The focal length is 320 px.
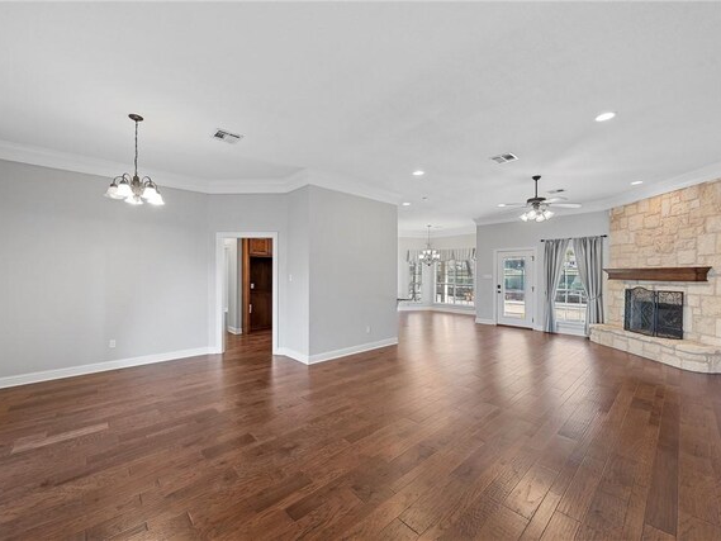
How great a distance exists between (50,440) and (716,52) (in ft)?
19.8

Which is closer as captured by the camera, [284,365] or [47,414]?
[47,414]

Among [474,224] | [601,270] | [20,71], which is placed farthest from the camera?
[474,224]

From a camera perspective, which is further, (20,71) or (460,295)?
(460,295)

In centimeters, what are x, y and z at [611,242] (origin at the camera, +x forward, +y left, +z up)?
(693, -541, 60)

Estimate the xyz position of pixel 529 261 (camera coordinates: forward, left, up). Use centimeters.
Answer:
(854, -449, 24)

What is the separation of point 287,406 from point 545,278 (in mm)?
7316

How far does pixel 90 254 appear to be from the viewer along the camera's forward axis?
4.48 metres

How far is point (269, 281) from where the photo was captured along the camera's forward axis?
781cm

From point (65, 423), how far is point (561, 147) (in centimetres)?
619

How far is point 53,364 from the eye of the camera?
4221 millimetres

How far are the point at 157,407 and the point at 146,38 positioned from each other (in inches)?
132

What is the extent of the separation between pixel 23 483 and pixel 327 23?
12.1ft

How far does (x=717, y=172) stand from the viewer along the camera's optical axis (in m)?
4.72

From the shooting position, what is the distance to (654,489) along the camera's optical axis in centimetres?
214

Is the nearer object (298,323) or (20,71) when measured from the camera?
(20,71)

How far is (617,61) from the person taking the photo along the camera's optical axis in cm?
237

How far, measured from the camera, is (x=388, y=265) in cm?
627

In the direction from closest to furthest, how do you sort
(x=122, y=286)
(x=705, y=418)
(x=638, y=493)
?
(x=638, y=493) → (x=705, y=418) → (x=122, y=286)

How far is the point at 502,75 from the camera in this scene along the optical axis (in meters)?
2.53

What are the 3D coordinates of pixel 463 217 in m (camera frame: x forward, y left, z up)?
(9.10, -2.91, 1.51)

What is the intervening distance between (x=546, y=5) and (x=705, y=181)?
17.2ft

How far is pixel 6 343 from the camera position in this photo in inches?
155
